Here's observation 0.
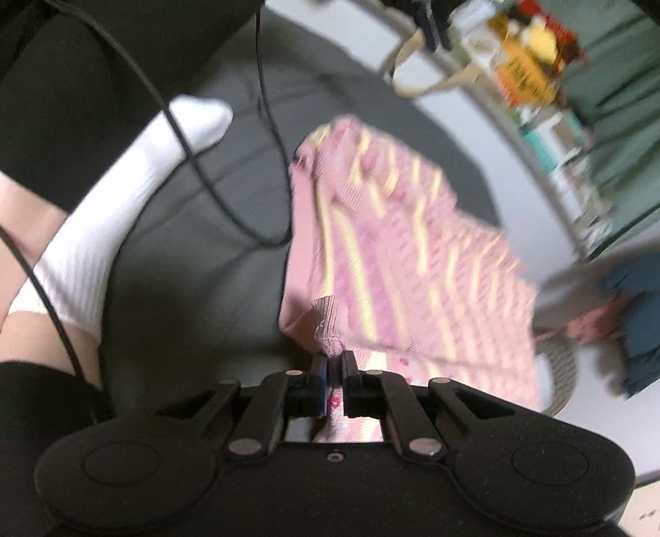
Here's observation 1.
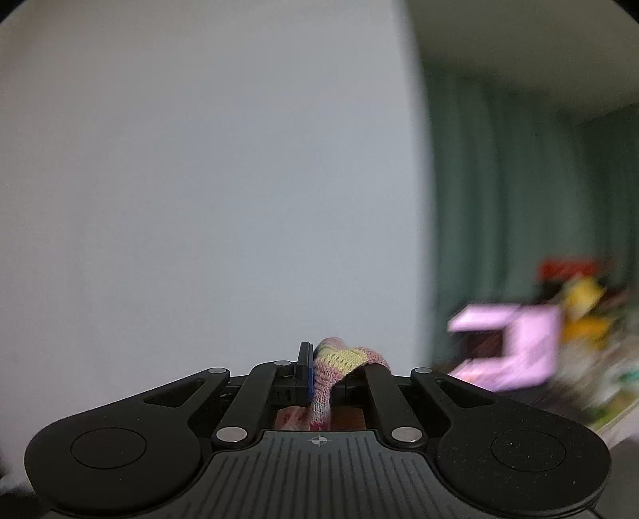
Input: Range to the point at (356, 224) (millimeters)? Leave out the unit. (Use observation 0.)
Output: 297
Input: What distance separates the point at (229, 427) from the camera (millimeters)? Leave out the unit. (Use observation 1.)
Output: 62
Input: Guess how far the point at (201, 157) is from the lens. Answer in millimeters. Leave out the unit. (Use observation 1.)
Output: 386
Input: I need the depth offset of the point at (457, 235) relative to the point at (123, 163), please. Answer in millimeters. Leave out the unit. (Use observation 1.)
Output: 783
